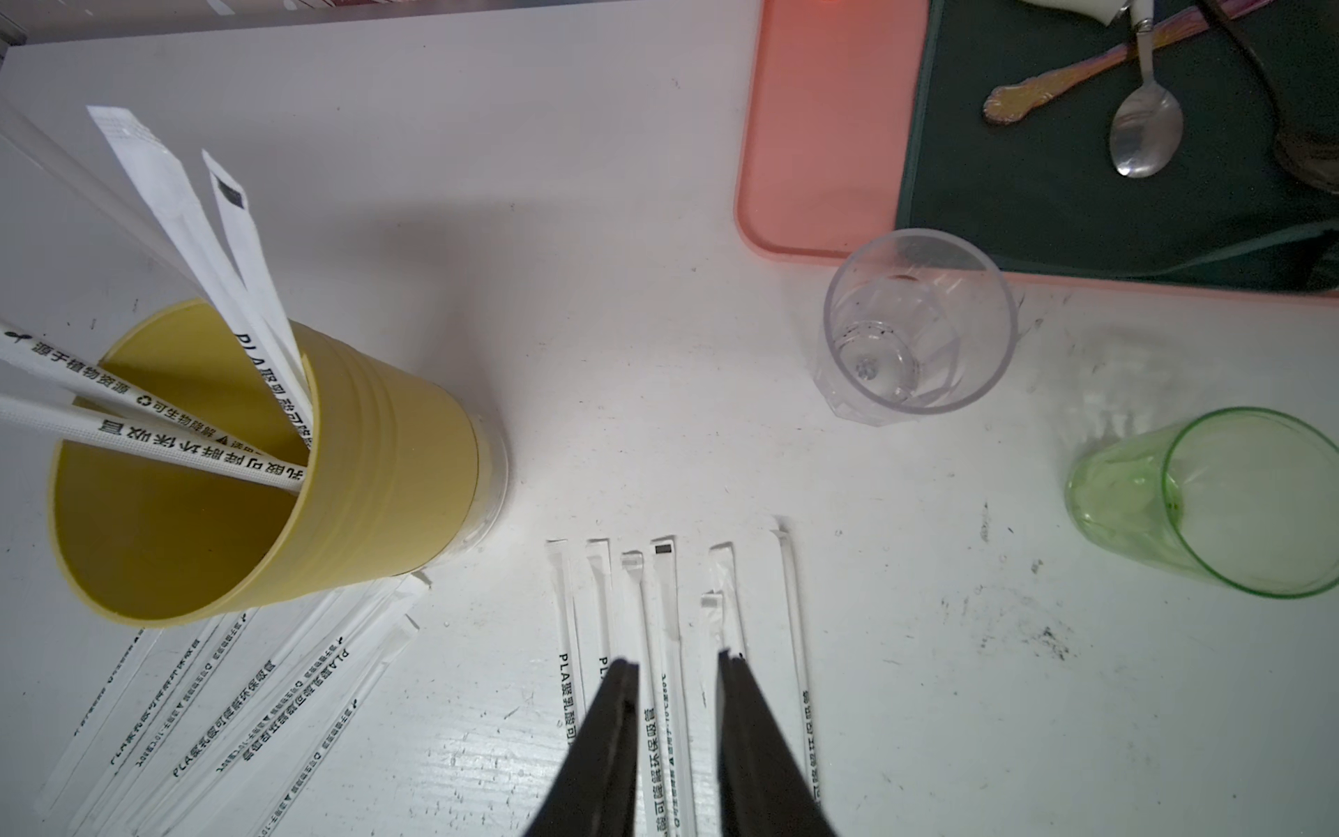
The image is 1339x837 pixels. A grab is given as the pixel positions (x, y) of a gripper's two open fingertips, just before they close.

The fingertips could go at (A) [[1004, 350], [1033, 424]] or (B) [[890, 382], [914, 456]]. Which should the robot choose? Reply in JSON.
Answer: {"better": "B", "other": "finger_hits_object"}

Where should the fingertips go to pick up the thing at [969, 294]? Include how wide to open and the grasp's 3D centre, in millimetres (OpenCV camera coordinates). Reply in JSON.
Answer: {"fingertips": [[835, 261], [855, 438]], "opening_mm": 90, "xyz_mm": [90, -33, 245]}

